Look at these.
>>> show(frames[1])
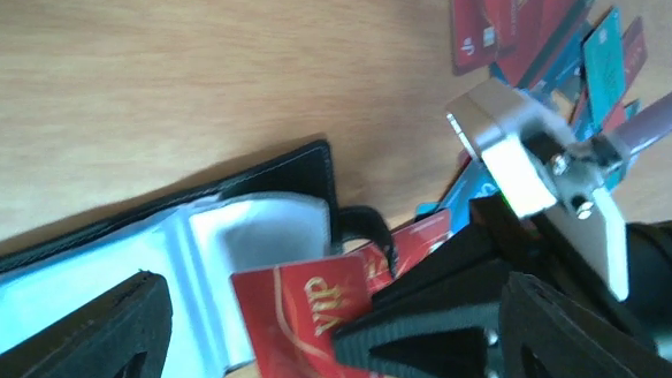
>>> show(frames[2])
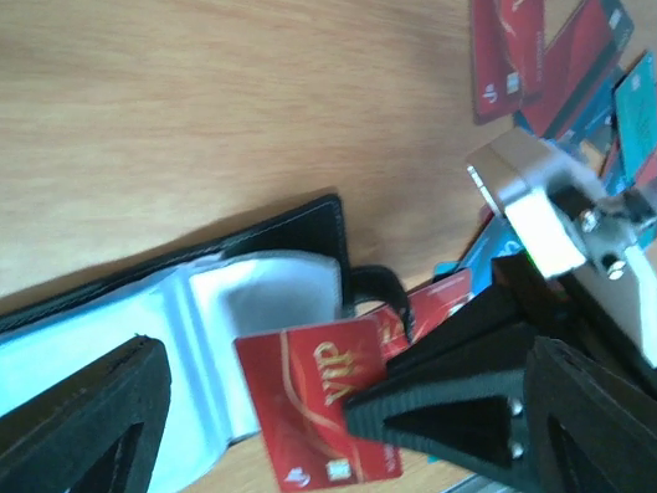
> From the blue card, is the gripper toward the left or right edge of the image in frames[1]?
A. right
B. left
B.
